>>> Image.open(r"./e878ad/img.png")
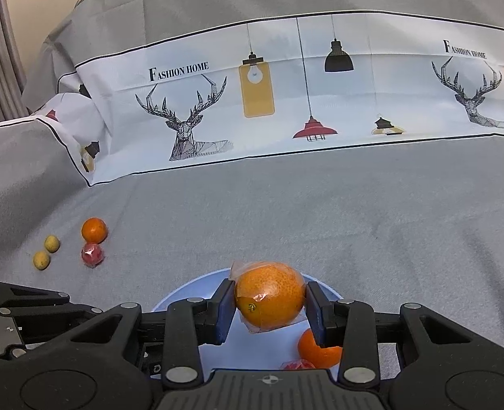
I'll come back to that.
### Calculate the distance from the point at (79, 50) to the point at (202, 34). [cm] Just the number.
30.3

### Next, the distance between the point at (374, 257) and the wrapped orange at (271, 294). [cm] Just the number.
21.5

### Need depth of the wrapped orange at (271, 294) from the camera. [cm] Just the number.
12.3

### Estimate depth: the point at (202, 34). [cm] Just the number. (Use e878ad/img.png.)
55.3

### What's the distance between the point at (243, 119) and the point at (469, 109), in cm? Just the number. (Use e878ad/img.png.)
50.5

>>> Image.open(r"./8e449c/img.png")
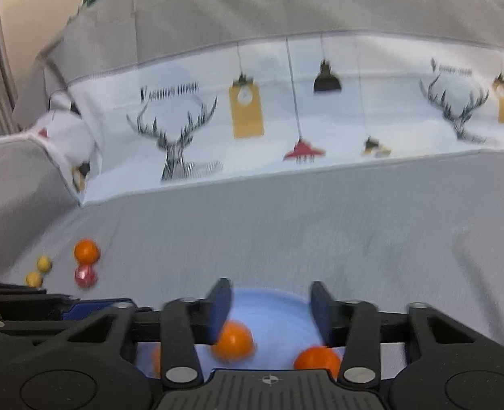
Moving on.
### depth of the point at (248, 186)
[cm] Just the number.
50.9

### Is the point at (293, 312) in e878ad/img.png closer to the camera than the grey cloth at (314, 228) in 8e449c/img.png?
Yep.

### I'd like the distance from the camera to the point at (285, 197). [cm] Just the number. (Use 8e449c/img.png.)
46.2

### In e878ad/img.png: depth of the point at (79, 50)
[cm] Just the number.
55.3

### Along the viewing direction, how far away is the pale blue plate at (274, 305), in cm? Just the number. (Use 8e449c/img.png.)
27.8

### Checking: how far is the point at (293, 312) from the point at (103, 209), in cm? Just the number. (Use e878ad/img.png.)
44.4

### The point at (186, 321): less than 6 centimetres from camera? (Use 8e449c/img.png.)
Nope.

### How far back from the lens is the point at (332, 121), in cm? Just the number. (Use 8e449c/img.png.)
58.7

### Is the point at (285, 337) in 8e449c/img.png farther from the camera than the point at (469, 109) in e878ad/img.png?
Nope.

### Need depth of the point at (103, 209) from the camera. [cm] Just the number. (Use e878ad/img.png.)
47.3

